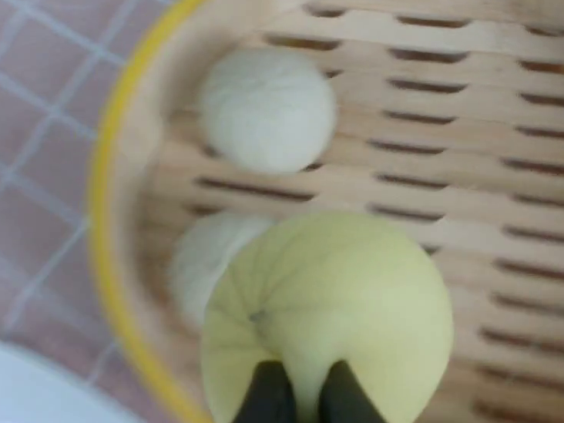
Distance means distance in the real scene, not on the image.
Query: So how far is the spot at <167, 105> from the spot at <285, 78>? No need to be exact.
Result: 0.05 m.
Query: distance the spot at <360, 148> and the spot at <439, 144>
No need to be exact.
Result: 0.03 m.
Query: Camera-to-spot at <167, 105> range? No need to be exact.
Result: 0.28 m.
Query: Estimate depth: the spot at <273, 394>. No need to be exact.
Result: 0.10 m.
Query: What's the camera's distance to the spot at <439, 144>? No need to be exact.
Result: 0.28 m.
